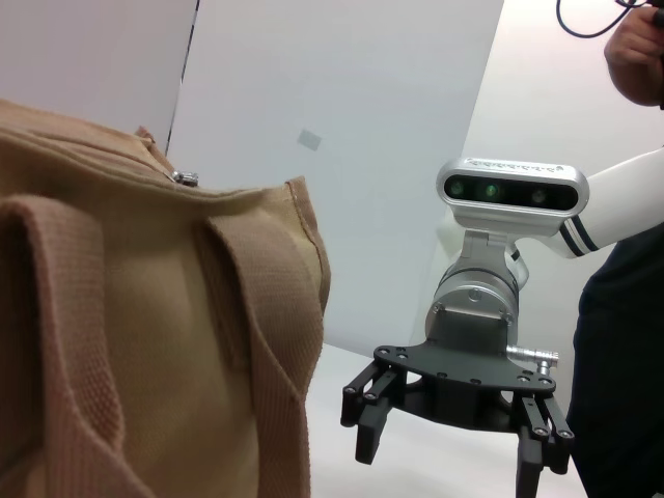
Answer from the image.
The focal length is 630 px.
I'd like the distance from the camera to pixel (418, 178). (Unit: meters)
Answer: About 0.952 m.
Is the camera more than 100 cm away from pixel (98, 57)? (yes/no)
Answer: No.
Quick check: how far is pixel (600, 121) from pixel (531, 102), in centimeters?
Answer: About 18.1 cm.
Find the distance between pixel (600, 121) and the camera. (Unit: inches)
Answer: About 65.2 in.
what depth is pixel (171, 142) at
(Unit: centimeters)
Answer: About 100.6 cm.
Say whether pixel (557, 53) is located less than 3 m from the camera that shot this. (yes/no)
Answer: Yes.
